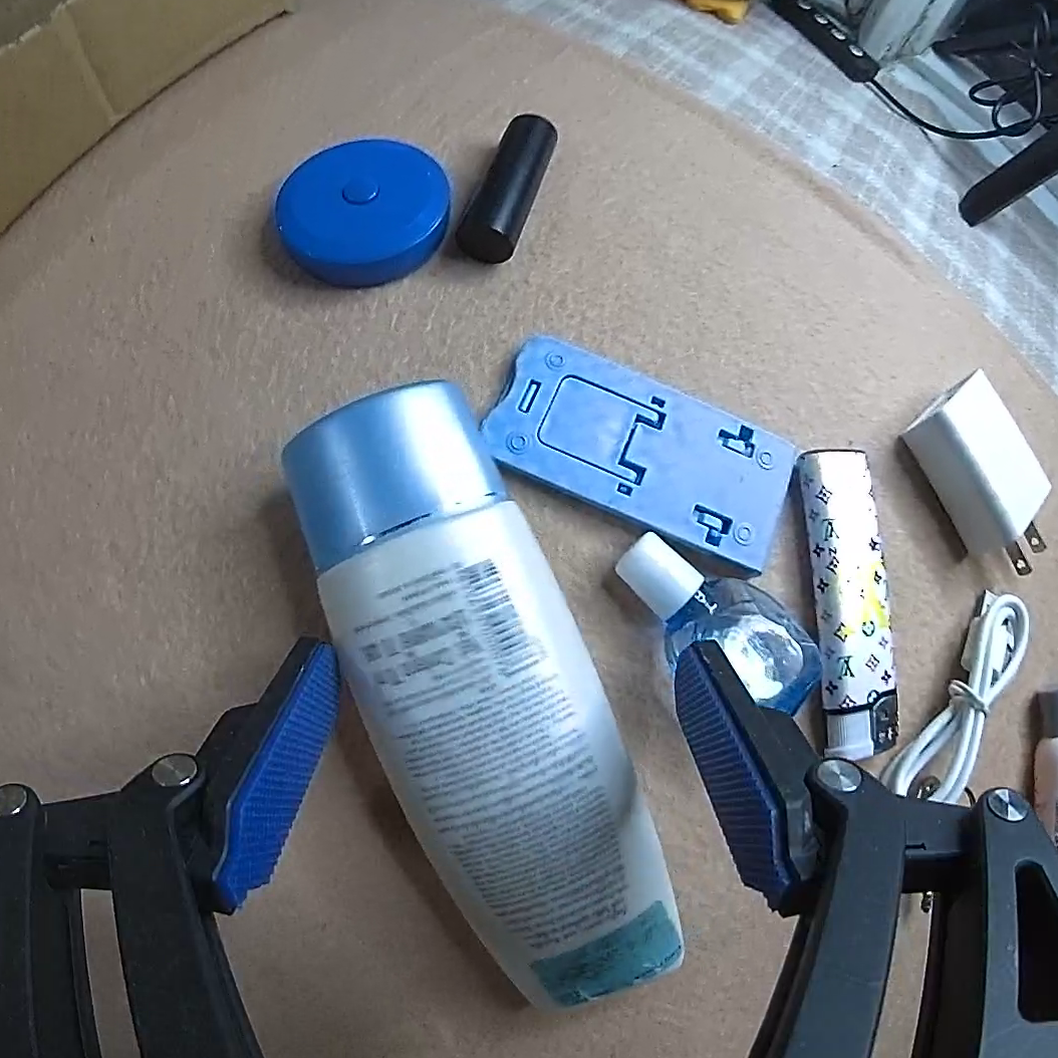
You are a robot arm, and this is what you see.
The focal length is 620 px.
Would 'it's to the right of the white charger plug' be a correct hint for locating the black cylinder at [499, 209] in this photo?
no
If this photo were printed on clear film and viewed from the back, would the white charger plug be on the left or right of the blue cap at [399, 458]?
left
